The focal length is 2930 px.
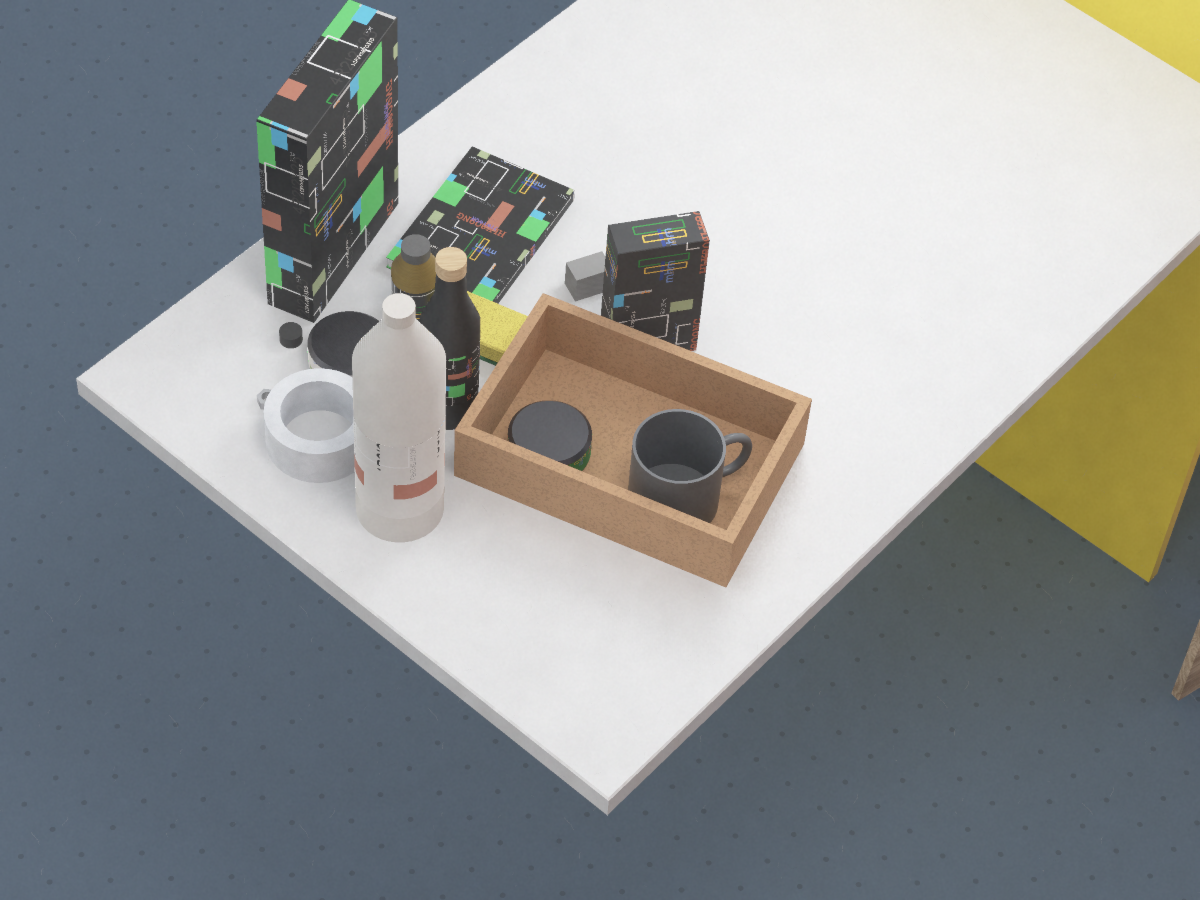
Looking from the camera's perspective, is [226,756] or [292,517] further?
[226,756]

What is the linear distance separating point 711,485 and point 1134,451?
1124mm

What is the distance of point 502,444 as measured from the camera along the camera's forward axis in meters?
2.88

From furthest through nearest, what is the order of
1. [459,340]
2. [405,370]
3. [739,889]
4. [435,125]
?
1. [739,889]
2. [435,125]
3. [459,340]
4. [405,370]

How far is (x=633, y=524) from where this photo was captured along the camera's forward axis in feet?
9.42

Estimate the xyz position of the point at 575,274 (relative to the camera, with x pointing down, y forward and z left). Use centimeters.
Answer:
(-18.4, 307.1, 2.6)

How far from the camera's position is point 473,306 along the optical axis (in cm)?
287.6

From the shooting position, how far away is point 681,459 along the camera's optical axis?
2954mm

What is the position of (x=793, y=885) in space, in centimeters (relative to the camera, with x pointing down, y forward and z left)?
(54.4, 366.1, -24.2)

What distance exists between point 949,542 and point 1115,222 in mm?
881

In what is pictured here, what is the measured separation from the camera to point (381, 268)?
310.8 centimetres

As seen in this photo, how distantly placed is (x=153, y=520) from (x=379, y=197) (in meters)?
0.99

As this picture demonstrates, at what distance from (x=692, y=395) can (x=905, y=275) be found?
11.94 inches

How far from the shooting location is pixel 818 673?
12.645 feet

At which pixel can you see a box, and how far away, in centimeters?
(657,276), 294.8 centimeters

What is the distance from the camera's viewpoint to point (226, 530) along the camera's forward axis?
394.4 centimetres

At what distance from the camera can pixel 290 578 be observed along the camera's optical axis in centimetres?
390.3

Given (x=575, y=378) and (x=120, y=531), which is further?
(x=120, y=531)
